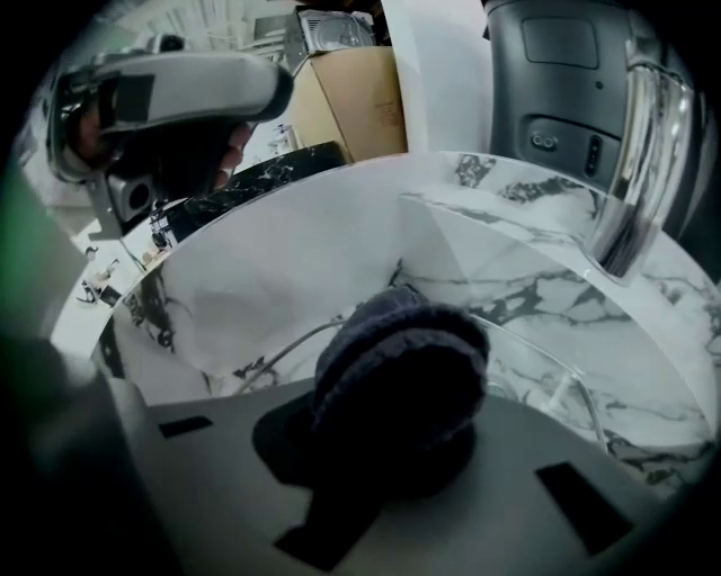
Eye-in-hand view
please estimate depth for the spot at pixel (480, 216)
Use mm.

The camera is 117 mm from the spot at pixel (480, 216).

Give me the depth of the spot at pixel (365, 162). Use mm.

That's 140 mm.

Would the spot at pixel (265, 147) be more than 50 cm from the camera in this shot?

Yes

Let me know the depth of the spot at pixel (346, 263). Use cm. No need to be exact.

Estimated at 20 cm.

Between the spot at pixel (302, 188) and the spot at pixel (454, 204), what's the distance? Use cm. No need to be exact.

14 cm

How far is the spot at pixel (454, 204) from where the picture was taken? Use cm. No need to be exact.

14 cm, roughly.

